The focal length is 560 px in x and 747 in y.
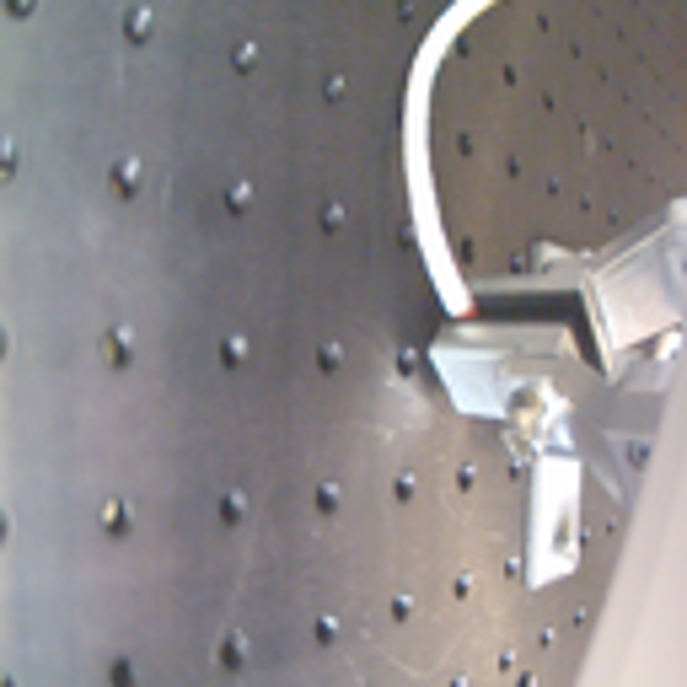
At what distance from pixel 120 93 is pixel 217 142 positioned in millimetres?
22

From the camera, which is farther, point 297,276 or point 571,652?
point 571,652

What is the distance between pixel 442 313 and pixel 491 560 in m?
0.061

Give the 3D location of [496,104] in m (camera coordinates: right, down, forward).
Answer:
(0.051, -0.058, 0.172)

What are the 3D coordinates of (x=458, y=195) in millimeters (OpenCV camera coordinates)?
(35, -32, 159)

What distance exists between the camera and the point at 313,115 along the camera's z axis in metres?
0.129

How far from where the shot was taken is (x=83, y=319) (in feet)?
0.317

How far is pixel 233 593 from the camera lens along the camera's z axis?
0.114 metres

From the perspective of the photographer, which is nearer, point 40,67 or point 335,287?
point 40,67

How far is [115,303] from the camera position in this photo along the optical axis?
0.101 metres

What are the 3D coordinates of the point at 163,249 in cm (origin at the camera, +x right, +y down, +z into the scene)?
(-3.4, -1.4, 10.6)

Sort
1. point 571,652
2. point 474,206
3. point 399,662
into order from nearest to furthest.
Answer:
point 399,662 < point 474,206 < point 571,652

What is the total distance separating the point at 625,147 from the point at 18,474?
0.829 ft

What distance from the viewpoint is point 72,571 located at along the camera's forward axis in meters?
0.094

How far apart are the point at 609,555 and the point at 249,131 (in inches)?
7.63

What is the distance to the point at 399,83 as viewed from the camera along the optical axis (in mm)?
146

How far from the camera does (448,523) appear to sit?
15.3 centimetres

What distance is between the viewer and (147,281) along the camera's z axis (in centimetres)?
10.4

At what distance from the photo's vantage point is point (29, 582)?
8.9cm

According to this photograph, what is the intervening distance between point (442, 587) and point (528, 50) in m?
0.141

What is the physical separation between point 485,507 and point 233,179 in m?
0.103

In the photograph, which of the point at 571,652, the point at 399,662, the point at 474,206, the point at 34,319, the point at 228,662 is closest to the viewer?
the point at 34,319
